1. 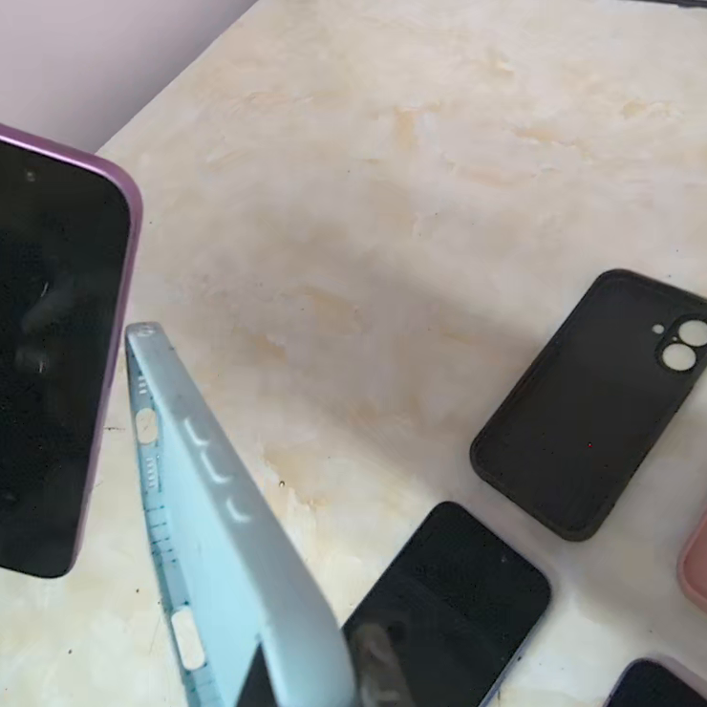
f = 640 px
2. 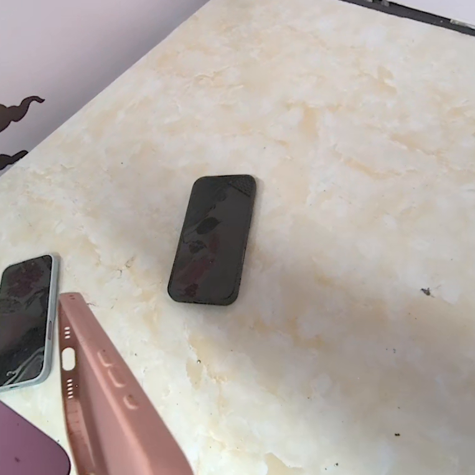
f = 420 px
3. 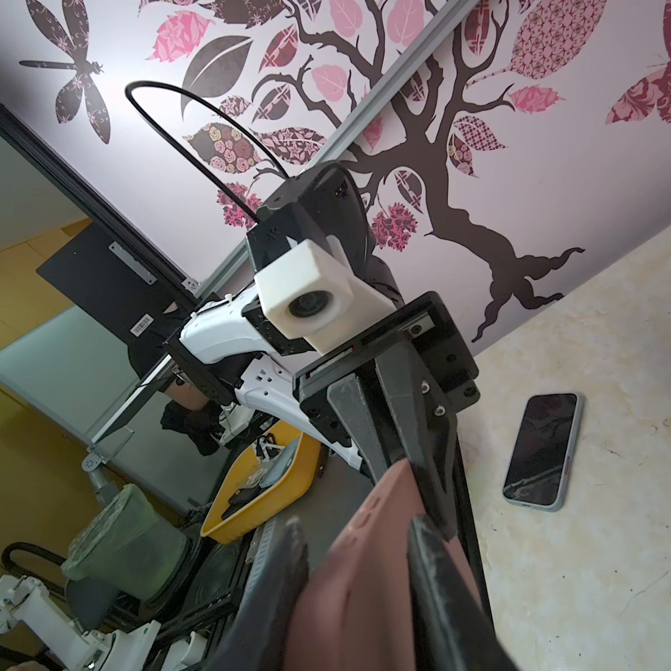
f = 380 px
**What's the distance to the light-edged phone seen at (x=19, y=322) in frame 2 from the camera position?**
18 inches

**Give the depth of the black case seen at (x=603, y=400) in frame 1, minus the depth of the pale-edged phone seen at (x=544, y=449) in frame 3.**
-5 inches

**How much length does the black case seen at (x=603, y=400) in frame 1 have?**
6 inches

